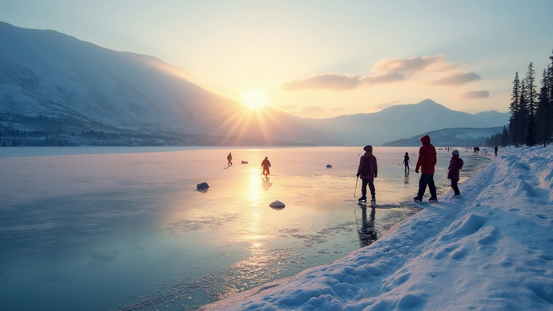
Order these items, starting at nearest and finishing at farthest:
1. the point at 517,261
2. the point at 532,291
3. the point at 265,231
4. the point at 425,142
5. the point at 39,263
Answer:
the point at 532,291, the point at 517,261, the point at 39,263, the point at 265,231, the point at 425,142

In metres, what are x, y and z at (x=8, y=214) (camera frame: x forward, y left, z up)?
(10.23, 9.38, -2.05)

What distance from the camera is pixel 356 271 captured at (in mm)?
4809

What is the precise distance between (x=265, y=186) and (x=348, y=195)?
5.42 meters

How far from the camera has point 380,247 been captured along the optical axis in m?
6.02

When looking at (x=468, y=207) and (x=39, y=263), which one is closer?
(x=39, y=263)

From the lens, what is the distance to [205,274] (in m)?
5.55

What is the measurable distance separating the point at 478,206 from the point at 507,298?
563 centimetres

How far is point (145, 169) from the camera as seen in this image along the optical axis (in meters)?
27.4

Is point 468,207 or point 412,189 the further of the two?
point 412,189

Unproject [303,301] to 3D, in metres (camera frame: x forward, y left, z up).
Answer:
(3.95, -0.37, -1.98)

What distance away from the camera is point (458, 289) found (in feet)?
11.0

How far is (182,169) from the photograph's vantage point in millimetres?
27688

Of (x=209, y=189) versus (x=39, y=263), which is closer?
(x=39, y=263)

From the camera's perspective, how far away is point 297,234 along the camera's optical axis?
7988 mm

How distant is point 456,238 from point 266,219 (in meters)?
5.74

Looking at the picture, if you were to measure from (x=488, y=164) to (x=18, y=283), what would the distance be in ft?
115

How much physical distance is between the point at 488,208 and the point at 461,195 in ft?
16.6

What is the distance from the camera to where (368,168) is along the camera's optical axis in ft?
38.7

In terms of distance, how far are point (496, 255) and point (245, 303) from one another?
11.6ft

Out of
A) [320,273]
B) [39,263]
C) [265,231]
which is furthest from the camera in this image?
[265,231]

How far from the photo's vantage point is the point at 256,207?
1154 centimetres

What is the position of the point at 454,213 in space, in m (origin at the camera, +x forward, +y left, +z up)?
(8.52, -5.20, -1.68)
